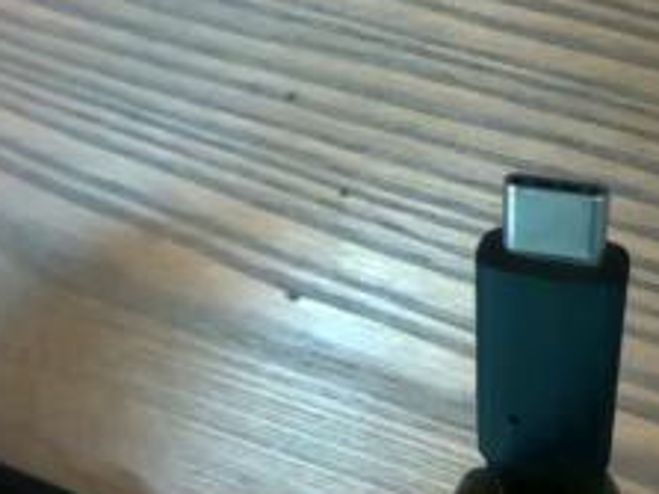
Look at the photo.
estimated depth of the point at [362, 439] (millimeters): 306
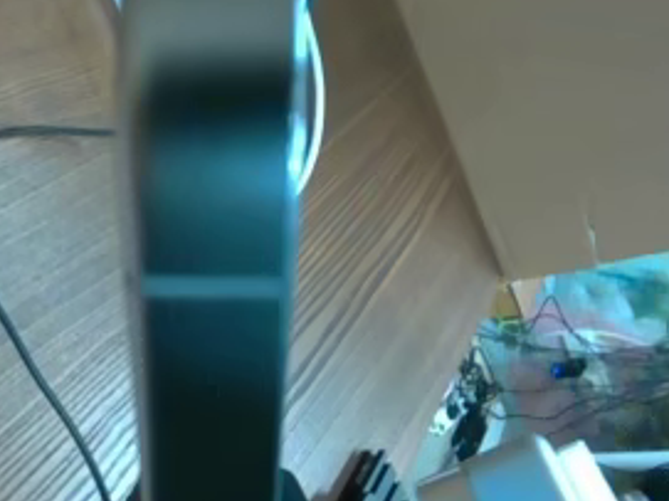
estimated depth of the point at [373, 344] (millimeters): 719
